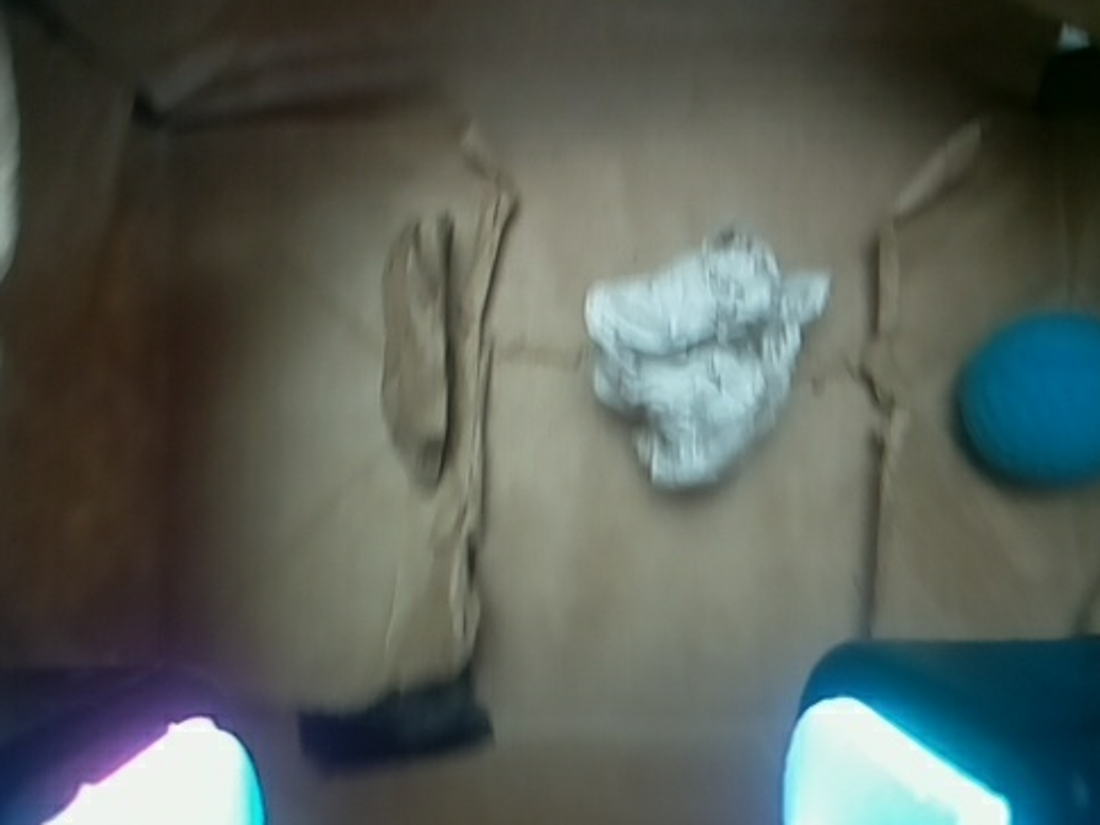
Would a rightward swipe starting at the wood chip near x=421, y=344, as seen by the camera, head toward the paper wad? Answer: yes
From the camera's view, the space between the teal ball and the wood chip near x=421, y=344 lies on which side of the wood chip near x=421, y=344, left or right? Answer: right
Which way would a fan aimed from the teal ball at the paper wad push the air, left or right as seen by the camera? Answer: left
